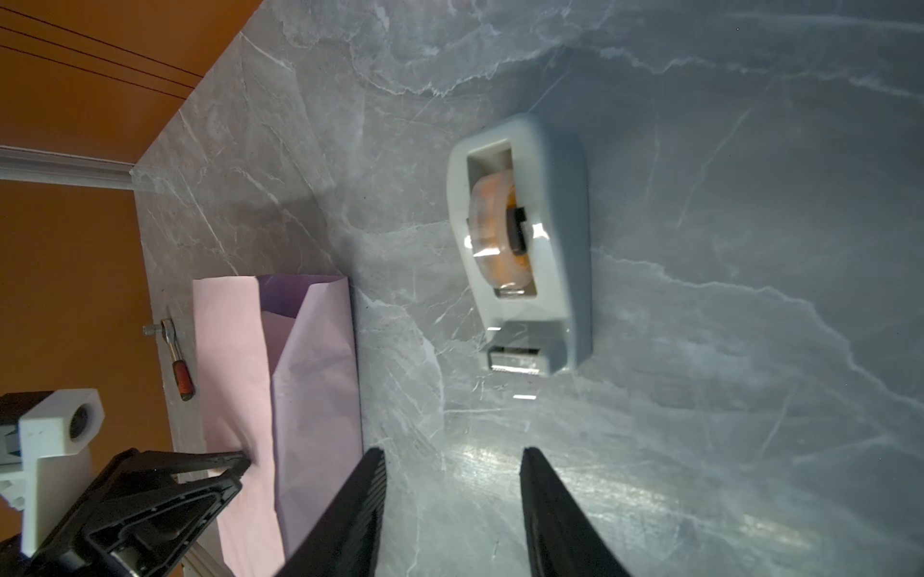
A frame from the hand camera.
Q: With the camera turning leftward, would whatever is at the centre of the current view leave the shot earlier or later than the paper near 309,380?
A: earlier
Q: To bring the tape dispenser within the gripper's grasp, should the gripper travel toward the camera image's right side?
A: yes
